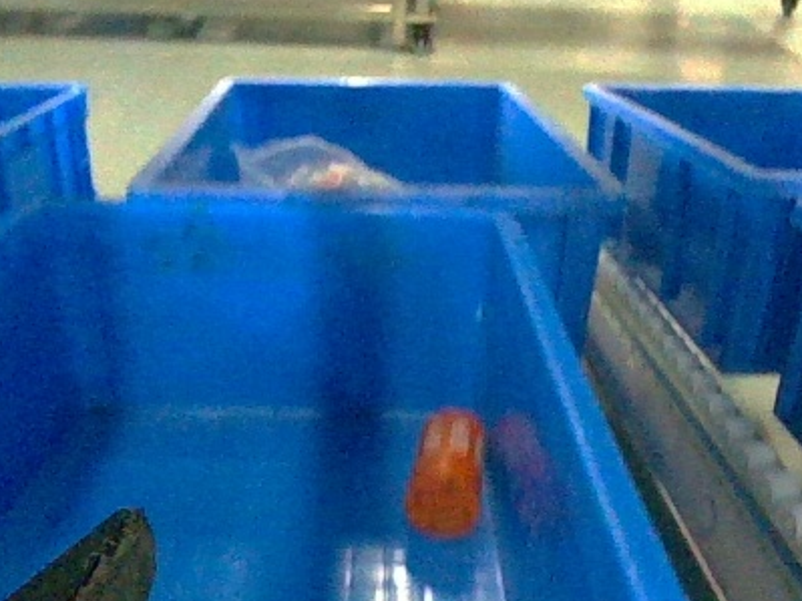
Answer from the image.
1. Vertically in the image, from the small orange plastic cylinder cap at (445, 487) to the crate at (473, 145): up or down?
Up.
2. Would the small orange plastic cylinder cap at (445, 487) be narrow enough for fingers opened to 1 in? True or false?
False.
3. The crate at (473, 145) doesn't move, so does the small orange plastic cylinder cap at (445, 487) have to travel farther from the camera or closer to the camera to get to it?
Farther.
